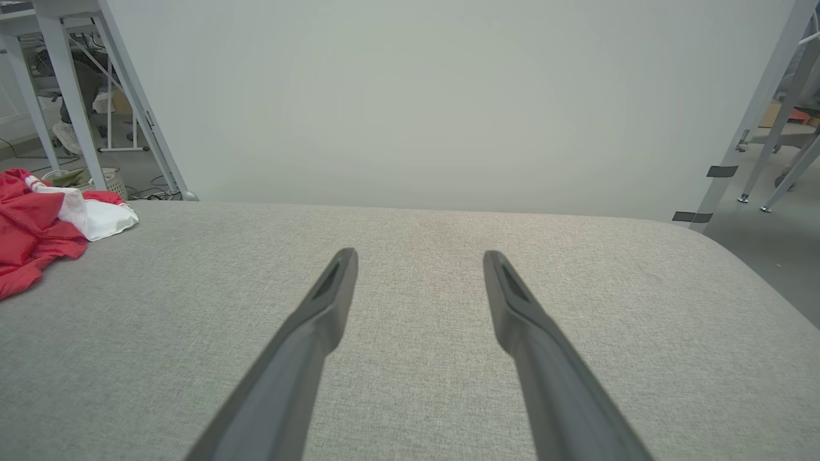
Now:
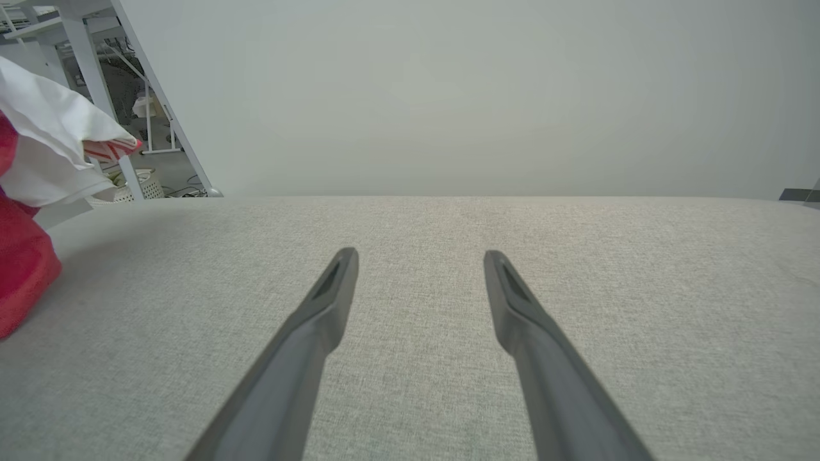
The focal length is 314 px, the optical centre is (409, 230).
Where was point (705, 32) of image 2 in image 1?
[609, 91]
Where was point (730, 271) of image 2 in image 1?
[601, 269]
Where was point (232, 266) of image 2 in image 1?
[233, 259]
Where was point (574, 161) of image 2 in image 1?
[514, 184]
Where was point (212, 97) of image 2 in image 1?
[197, 107]
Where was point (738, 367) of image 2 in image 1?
[590, 327]
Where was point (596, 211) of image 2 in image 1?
[520, 225]
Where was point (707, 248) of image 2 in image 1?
[590, 253]
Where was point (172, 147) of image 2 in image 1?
[133, 146]
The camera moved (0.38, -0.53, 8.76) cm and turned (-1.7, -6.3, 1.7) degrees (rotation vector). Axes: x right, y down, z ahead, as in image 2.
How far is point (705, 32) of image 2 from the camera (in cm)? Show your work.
In image 1: (609, 91)
Lens distortion: too large to triangulate
Depth ≈ 36.5 cm
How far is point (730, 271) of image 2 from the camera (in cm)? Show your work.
In image 1: (601, 269)
Lens distortion: too large to triangulate
Depth ≈ 22.6 cm
